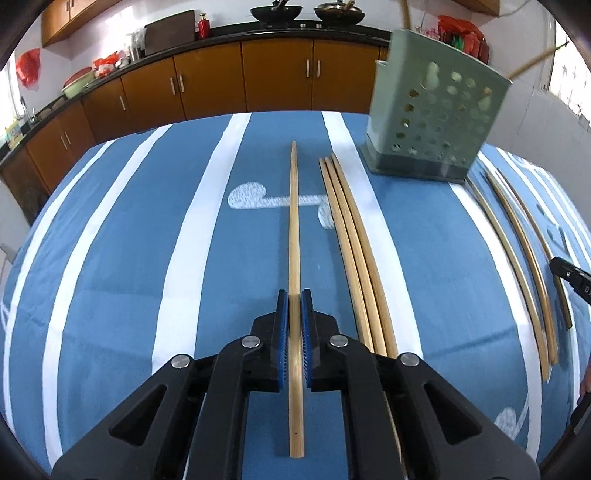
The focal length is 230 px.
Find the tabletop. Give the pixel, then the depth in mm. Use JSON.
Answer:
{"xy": [110, 259], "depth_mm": 142}

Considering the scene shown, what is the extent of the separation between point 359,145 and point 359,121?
7.6 cm

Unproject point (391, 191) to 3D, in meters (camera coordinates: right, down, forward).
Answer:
(0.089, -0.045, 0.193)

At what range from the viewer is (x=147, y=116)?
1.035 m

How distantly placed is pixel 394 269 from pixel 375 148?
122 millimetres

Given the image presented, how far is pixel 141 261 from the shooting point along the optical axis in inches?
5.61

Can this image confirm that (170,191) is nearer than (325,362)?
No

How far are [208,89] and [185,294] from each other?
130.0cm

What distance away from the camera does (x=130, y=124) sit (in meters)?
1.038

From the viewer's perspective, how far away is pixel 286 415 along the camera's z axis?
89mm

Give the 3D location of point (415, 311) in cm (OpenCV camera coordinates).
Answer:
(7.6, 4.5, 12.4)

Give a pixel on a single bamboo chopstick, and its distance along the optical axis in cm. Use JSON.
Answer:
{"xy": [293, 220], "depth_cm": 16.2}

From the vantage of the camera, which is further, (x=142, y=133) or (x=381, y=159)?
(x=142, y=133)

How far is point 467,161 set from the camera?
0.609 feet

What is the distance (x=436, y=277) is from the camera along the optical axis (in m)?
0.138

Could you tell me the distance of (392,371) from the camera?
6.3 centimetres

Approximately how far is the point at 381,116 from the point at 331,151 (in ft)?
0.237

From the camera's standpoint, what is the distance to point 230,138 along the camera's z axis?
249mm

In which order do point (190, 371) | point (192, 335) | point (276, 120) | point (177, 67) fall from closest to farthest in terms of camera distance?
point (190, 371) < point (192, 335) < point (276, 120) < point (177, 67)
